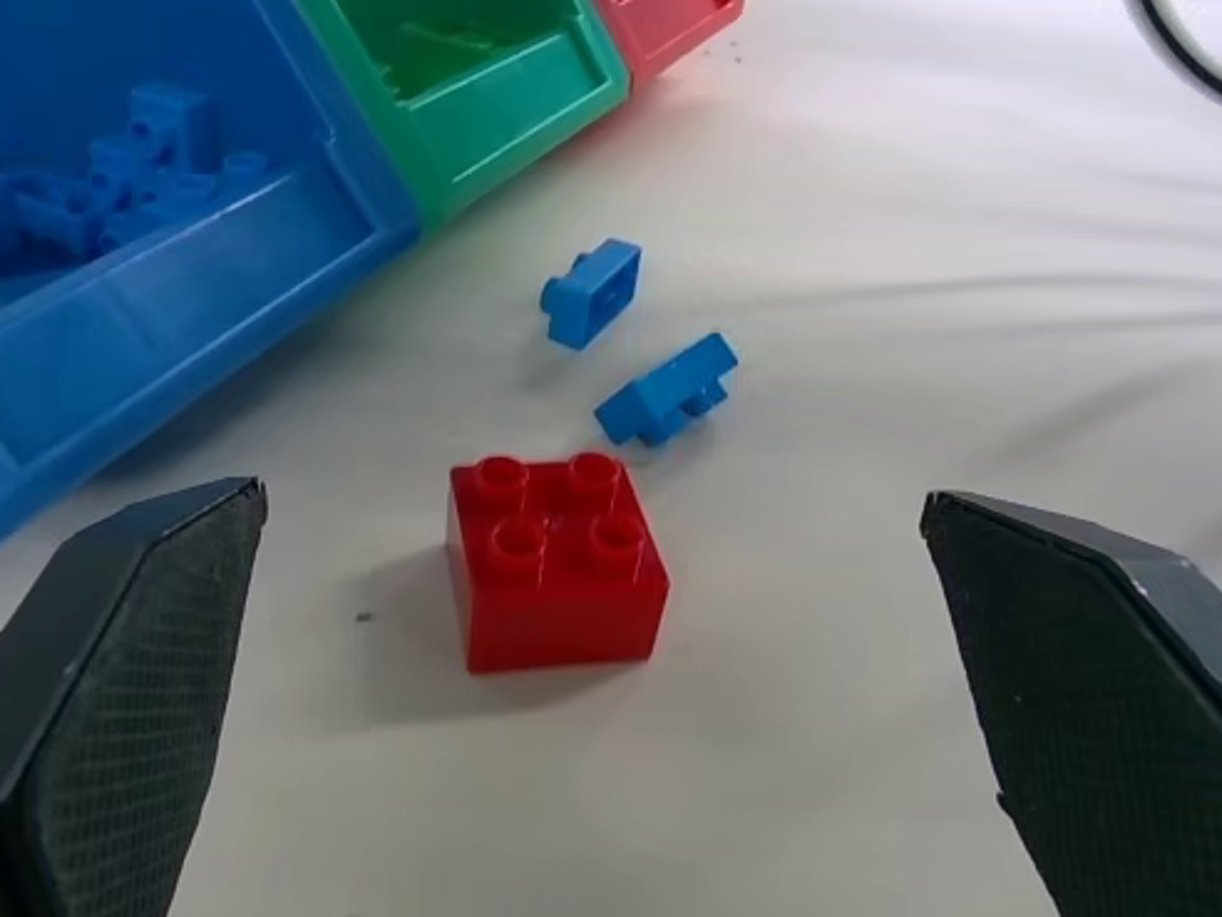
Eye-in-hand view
real length of the blue block at (659, 403)? approx. 33 mm
Which lies at the greater depth: the green block at (455, 16) or the blue block at (659, 403)? the green block
If you stretched a string from the red block at (560, 575) straight to the green block at (455, 16), how long would it be? approx. 240 mm
